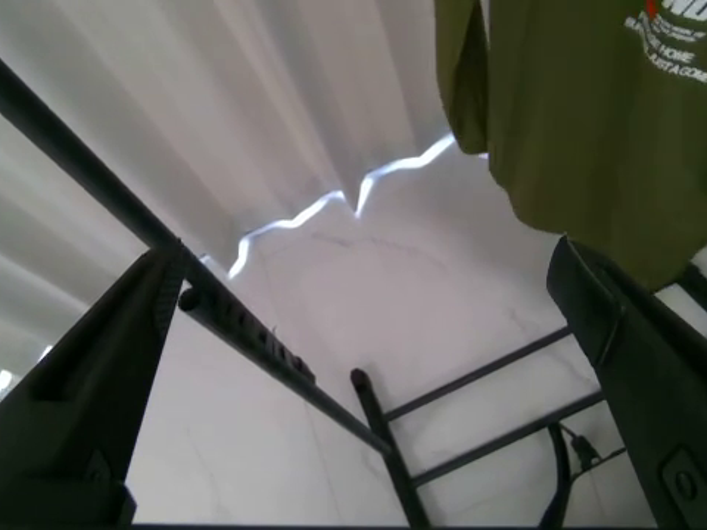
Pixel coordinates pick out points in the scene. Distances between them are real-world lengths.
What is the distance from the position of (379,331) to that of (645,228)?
27.08 inches

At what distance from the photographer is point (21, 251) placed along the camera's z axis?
1.100 metres

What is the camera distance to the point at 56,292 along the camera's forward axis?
123.3cm

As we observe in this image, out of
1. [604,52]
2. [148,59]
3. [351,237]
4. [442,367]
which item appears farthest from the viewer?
[351,237]

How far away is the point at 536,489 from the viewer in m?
0.901

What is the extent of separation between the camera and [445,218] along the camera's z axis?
4.164 ft

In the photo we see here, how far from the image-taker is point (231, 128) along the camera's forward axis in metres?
1.092

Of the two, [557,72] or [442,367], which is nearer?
[557,72]

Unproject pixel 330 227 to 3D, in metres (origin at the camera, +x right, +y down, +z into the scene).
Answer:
(-0.065, -0.105, 1.354)

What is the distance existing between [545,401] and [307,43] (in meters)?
0.882

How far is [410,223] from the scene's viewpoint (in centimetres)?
129.2

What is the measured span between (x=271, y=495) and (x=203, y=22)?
0.973 meters

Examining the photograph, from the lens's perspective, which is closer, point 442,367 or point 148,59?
point 148,59

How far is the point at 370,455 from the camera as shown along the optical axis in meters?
1.011

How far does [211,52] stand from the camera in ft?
3.076

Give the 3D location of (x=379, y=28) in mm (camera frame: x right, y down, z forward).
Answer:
(55, -509, 1034)

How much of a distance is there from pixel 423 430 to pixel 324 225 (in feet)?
2.038

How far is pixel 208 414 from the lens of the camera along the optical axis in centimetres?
116.4

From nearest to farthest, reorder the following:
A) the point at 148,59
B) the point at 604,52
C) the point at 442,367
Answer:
the point at 604,52
the point at 148,59
the point at 442,367

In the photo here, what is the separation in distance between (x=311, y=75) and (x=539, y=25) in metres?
0.693

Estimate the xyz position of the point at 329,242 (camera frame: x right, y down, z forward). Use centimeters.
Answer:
(-6.8, -6.3, 133.1)

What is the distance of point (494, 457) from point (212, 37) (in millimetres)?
986
